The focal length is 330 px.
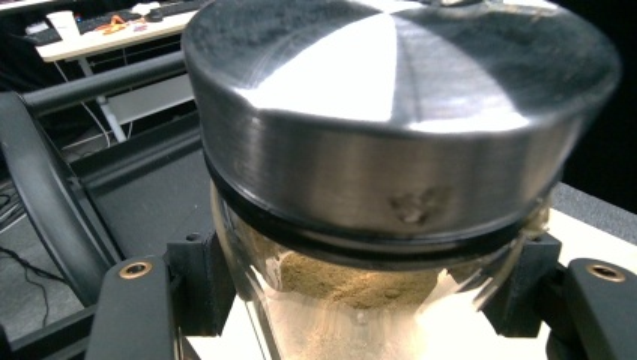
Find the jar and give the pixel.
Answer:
(391,150)

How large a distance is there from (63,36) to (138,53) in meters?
0.355

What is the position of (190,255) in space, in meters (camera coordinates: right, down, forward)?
(-0.028, 0.017, 0.072)

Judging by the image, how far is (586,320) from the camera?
56mm

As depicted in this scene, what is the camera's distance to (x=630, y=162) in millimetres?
1118

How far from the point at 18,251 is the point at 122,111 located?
2.499ft

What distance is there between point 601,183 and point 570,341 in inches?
59.79

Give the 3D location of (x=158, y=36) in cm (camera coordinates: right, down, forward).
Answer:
(-62.8, -56.4, 126.9)

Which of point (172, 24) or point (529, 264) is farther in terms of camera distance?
point (172, 24)

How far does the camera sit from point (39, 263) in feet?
4.232

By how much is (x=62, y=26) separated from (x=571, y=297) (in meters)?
1.706

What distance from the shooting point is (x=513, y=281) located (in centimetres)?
7.3

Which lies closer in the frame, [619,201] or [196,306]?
[196,306]

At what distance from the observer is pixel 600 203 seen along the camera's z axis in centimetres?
126.0

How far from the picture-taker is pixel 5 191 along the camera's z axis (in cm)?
167.5

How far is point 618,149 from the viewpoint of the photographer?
1.108 metres

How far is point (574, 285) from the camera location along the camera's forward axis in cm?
6.2

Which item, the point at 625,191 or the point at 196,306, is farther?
the point at 625,191
